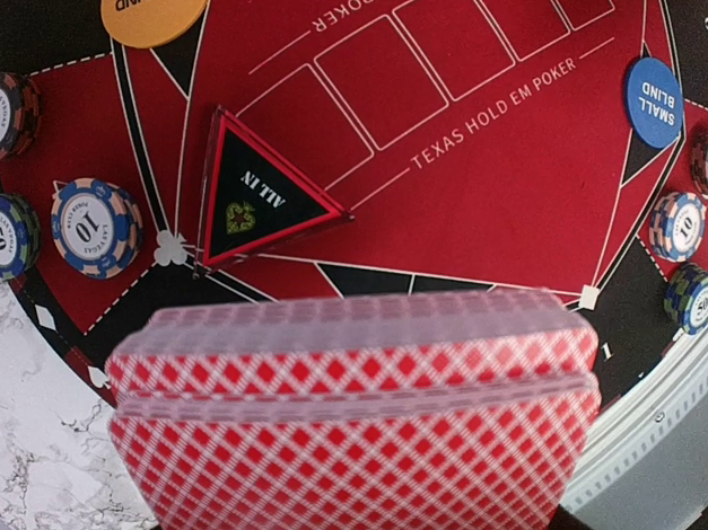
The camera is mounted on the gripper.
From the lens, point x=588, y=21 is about 0.13 m away.
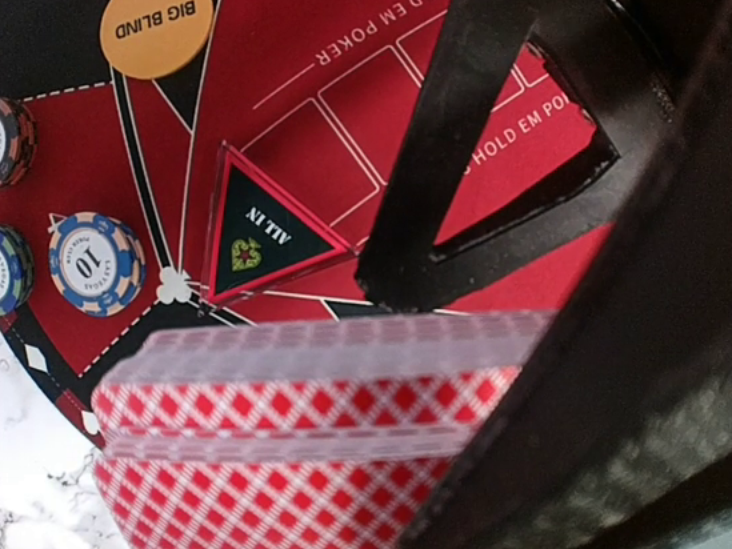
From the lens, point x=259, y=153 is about 0.17 m away.
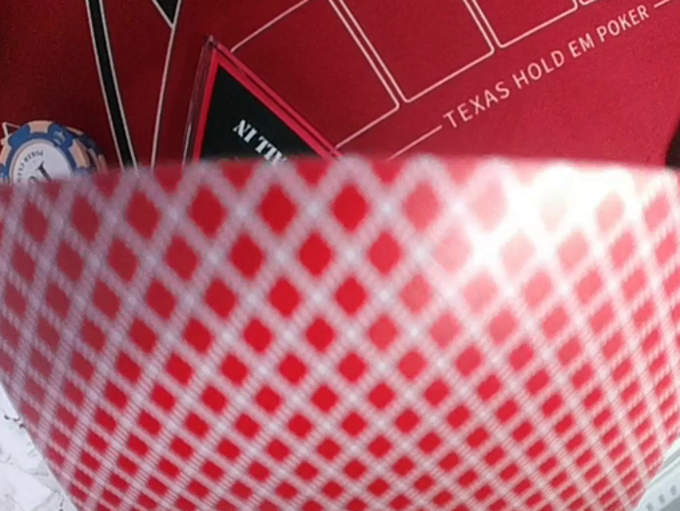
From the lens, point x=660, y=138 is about 0.14 m away.
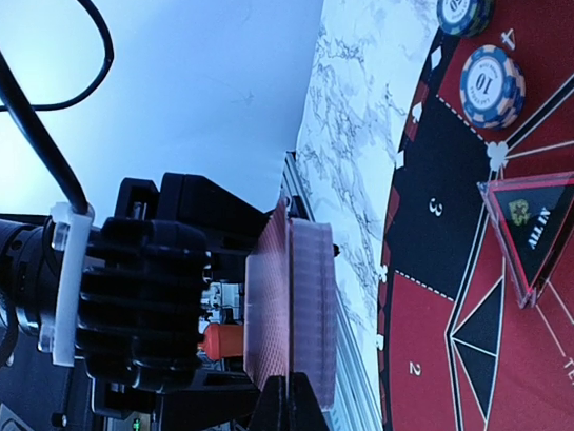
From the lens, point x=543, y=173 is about 0.14 m away.
